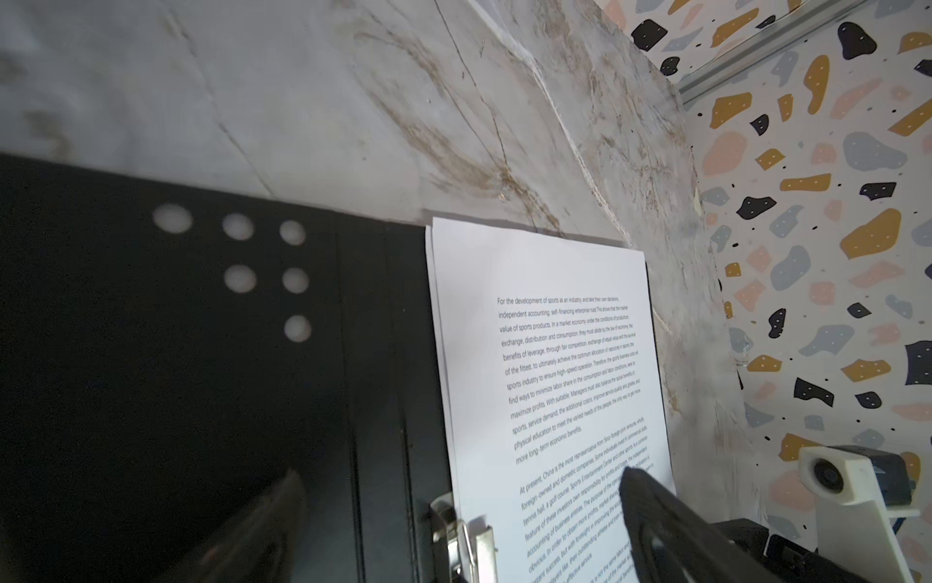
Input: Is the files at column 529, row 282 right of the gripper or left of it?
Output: right
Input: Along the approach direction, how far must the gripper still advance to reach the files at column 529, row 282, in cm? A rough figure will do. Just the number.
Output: 11
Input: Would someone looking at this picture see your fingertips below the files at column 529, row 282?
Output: yes
